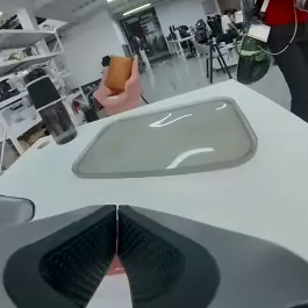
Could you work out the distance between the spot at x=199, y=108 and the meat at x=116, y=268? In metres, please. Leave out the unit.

0.39

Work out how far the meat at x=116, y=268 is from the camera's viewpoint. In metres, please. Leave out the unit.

0.17

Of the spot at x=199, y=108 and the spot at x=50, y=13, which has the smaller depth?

spot at x=199, y=108

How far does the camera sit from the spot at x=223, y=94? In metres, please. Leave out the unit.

0.47

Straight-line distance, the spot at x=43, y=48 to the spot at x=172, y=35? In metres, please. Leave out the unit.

3.96

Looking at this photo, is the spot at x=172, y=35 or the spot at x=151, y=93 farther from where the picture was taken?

spot at x=172, y=35

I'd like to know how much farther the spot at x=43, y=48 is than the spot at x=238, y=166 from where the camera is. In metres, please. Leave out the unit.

2.28

